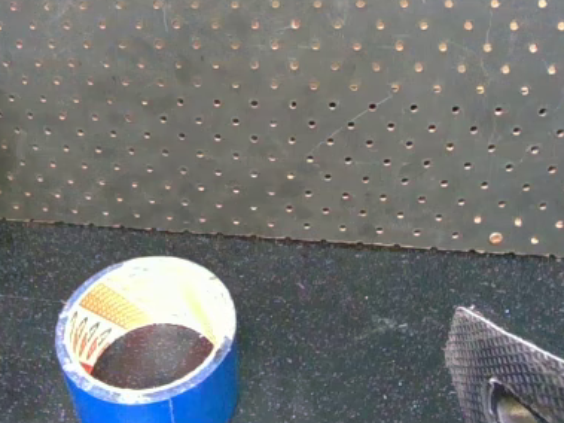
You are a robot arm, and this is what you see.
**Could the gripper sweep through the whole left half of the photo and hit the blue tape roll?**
yes

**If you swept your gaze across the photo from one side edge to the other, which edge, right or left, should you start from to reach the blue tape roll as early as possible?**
left

